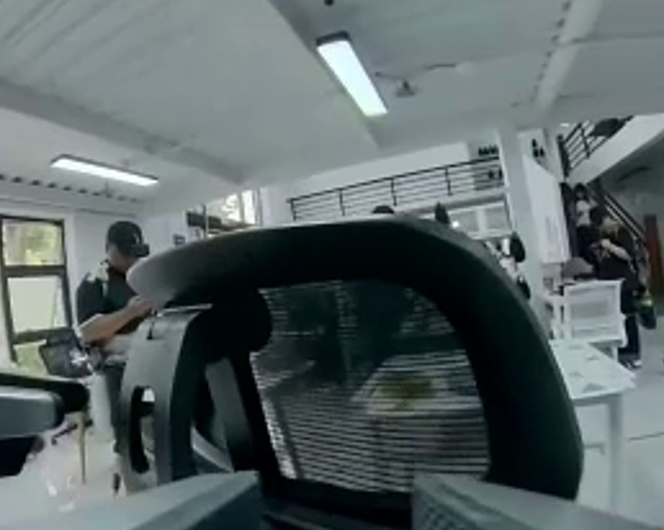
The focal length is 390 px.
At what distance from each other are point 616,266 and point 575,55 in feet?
6.11

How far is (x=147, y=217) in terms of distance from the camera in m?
5.08

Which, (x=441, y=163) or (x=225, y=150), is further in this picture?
(x=441, y=163)

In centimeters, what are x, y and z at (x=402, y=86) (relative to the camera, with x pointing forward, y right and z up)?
(287.4, 54.7, 139.9)

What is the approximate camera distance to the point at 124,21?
6.723 ft

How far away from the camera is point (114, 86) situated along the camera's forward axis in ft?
8.88

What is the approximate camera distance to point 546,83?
3474mm

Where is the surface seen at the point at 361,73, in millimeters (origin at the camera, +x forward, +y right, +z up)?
(2487, 197, 1297)

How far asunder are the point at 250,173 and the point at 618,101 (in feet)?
14.88

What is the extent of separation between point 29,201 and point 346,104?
4.06 metres

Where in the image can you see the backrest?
[384,364]

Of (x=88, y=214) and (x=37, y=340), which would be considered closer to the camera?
(x=37, y=340)

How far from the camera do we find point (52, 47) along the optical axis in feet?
6.73

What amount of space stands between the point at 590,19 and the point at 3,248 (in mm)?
6305

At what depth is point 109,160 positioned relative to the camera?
157.70 inches

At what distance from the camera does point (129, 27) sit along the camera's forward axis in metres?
2.11

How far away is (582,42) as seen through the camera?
251.6cm

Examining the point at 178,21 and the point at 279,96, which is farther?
the point at 279,96
